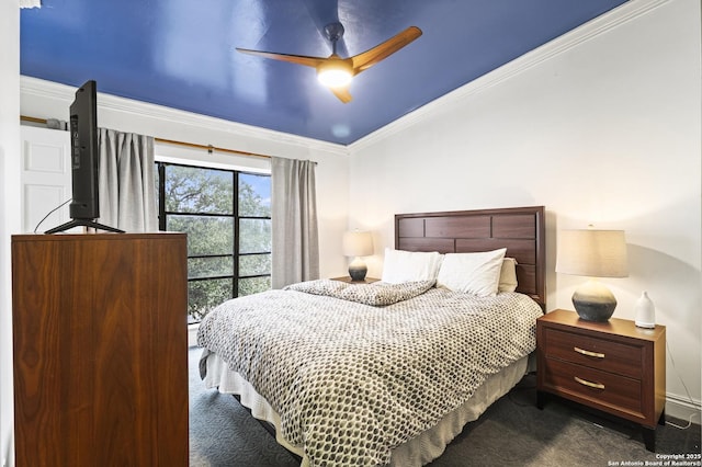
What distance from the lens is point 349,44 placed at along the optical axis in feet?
7.84

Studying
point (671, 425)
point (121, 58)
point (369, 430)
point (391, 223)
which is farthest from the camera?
point (391, 223)

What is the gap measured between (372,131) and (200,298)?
3.03 m

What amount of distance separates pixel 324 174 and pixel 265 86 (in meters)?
1.79

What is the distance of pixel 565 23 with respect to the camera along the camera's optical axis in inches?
94.3

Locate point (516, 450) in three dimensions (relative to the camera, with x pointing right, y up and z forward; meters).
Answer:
(0.94, -1.23, 1.84)

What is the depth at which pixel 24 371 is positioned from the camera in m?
0.85

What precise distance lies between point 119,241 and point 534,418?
2.55 metres

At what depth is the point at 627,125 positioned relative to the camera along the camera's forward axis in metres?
2.32

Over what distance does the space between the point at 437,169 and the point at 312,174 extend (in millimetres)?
1682

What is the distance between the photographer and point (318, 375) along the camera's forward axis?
1.33m

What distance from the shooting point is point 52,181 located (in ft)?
8.38

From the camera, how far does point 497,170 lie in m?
3.09

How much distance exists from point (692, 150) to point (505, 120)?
1.33 metres

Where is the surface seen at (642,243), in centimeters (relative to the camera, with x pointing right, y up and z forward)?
(203, -7, 225)

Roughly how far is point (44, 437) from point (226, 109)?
320cm

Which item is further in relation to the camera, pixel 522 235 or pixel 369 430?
pixel 522 235

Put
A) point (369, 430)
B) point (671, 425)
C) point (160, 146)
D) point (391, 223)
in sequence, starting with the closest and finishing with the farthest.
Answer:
1. point (369, 430)
2. point (671, 425)
3. point (160, 146)
4. point (391, 223)

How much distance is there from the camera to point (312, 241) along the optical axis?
4.36 metres

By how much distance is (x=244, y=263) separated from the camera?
417 cm

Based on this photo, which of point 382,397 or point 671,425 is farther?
point 671,425

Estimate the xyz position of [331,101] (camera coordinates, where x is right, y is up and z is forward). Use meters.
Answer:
(-0.20, 1.37, 3.36)

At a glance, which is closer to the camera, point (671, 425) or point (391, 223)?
point (671, 425)
